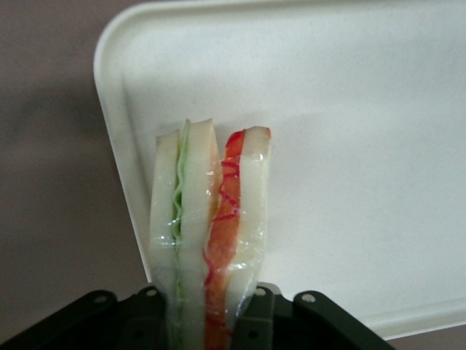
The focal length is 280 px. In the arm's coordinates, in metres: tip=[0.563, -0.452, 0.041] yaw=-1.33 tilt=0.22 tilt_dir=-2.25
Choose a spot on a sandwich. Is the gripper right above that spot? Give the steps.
Sandwich: at (207, 219)
Going straight down, the gripper lands at: (210, 238)
Gap right in the picture ≈ -0.003 m
Gap up in the picture ≈ 0.053 m
Picture right, in the arm's axes = (cos(yaw), sin(yaw)) = (cos(-1.33), sin(-1.33)) = (0.238, -0.971)
Picture up, in the arm's axes = (-sin(yaw), cos(yaw)) = (0.971, 0.238)
Move = gap right · picture right + gap up · picture up = -0.003 · (0.238, -0.971) + 0.053 · (0.971, 0.238) = (0.051, 0.016) m
Goal = tip + move = (0.563, -0.452) + (0.051, 0.016) = (0.614, -0.436) m
Length of the move = √(0.051² + 0.016²) = 0.053 m
Lined up (within 0.02 m)? 0.053 ≥ 0.02, so no
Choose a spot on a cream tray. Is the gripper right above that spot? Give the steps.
Cream tray: at (349, 146)
Going straight down, the gripper lands at: (210, 238)
Gap right in the picture ≈ 0.095 m
Gap up in the picture ≈ 0.062 m
Picture right, in the arm's axes = (cos(yaw), sin(yaw)) = (cos(-1.33), sin(-1.33)) = (0.238, -0.971)
Picture up, in the arm's axes = (-sin(yaw), cos(yaw)) = (0.971, 0.238)
Move = gap right · picture right + gap up · picture up = 0.095 · (0.238, -0.971) + 0.062 · (0.971, 0.238) = (0.083, -0.077) m
Goal = tip + move = (0.563, -0.452) + (0.083, -0.077) = (0.646, -0.529) m
Length of the move = √(0.083² + (-0.077)²) = 0.113 m
Lined up (within 0.02 m)? 0.113 ≥ 0.02, so no
